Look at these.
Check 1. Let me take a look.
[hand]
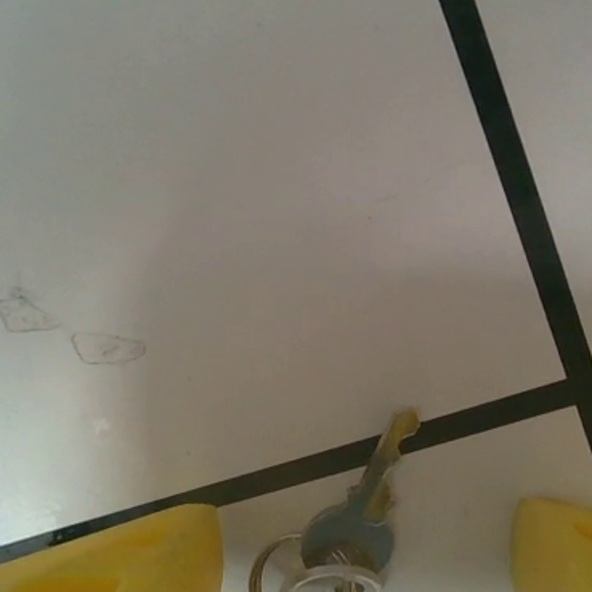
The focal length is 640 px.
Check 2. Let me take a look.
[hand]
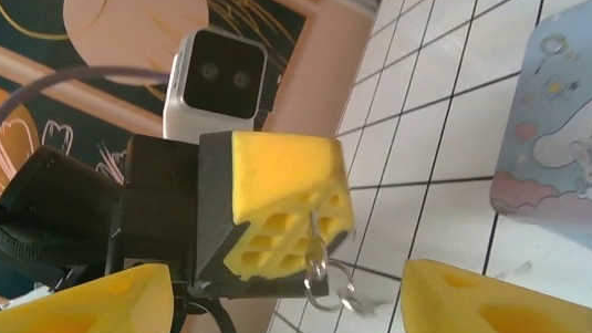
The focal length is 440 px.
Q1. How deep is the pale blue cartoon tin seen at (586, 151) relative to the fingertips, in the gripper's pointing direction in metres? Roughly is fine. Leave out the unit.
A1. 0.11

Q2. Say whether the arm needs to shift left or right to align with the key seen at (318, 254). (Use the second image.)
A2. right

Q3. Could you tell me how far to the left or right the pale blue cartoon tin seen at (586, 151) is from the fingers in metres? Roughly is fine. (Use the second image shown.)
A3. 0.15 right

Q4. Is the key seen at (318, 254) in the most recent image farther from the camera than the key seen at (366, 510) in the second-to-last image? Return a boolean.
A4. true

